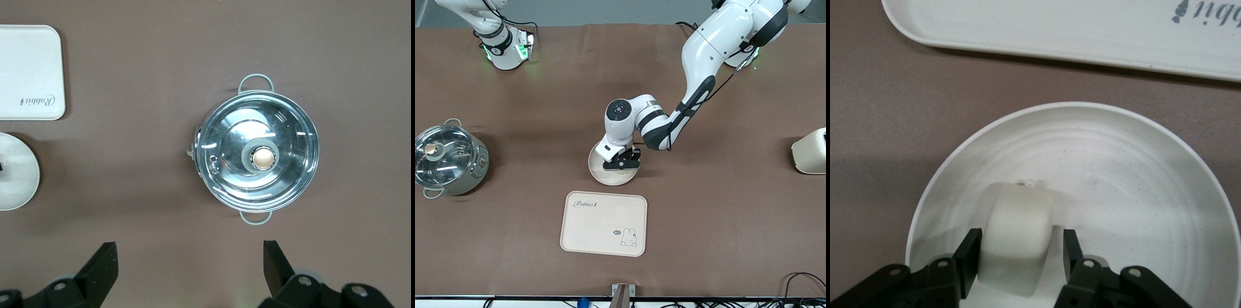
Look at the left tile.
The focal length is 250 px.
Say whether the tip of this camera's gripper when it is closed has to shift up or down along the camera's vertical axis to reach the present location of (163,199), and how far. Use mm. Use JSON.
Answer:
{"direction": "down", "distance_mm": 56}

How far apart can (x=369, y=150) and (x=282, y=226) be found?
11.42 inches

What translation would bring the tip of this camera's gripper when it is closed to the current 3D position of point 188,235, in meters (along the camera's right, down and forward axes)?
(-0.040, 0.153, 0.489)

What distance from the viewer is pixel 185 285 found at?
2.204ft

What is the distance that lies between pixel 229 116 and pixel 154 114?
0.188m

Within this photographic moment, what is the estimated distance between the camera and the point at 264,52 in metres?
0.588

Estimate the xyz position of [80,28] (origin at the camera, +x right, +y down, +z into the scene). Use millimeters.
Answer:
(-300, -301, 584)

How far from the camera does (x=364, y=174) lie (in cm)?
62.5

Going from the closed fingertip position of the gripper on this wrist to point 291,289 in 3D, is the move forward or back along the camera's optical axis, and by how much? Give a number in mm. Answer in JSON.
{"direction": "back", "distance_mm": 64}

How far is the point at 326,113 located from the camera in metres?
0.606

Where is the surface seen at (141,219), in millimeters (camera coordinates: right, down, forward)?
(-171, 168, 648)

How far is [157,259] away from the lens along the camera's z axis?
66.2 cm

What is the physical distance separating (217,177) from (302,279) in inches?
16.52

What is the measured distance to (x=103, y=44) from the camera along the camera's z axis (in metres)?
0.589

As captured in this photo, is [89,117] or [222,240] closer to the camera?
[89,117]

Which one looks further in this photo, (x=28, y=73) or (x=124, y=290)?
(x=124, y=290)

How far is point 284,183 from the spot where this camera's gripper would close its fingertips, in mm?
417

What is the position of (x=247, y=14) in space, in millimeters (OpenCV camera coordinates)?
(95, -329, 577)

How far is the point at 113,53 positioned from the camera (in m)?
0.592

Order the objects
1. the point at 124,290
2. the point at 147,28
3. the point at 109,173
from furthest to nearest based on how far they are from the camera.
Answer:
the point at 124,290 > the point at 109,173 > the point at 147,28

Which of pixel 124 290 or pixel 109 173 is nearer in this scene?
pixel 109 173

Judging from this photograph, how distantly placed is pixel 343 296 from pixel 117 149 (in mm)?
600

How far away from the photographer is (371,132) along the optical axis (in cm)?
61.1

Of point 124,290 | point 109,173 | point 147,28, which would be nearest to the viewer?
point 147,28

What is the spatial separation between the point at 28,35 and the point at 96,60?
166 mm

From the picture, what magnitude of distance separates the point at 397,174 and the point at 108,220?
2.467ft

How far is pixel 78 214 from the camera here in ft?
2.126
